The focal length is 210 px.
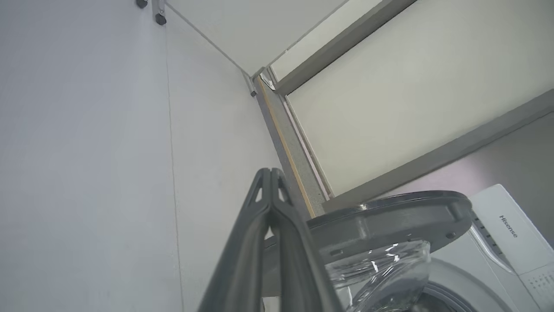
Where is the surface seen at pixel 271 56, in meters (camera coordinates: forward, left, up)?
(1.832, 0.048, 0.815)

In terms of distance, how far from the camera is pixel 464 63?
1.431m

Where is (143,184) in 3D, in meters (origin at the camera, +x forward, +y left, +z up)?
(0.717, 0.452, -0.111)

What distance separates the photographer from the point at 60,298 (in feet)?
1.387

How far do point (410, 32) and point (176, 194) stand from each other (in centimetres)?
201.6

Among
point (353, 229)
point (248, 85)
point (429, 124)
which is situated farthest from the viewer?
point (248, 85)

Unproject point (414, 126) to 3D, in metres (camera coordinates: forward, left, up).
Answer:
(1.525, -0.988, 0.179)

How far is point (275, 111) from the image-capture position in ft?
6.310

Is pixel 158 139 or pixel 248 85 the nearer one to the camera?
pixel 158 139

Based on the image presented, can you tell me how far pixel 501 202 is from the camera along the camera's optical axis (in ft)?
1.676

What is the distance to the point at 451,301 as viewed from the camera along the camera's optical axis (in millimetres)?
503

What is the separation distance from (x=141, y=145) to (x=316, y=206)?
4.013 ft

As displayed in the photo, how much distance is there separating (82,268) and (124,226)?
0.452ft

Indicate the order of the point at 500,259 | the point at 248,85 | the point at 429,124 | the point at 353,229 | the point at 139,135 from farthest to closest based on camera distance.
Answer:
the point at 248,85, the point at 429,124, the point at 139,135, the point at 500,259, the point at 353,229

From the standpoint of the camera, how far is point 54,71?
64.1 cm

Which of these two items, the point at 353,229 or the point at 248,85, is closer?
the point at 353,229

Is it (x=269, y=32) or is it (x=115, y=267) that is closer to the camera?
(x=115, y=267)

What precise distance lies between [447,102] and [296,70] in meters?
1.217

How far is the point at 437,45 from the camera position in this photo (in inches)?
60.71

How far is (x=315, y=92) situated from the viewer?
6.643 ft

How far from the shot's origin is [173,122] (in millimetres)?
982

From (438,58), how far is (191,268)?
199.2cm

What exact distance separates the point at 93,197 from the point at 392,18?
2292 millimetres
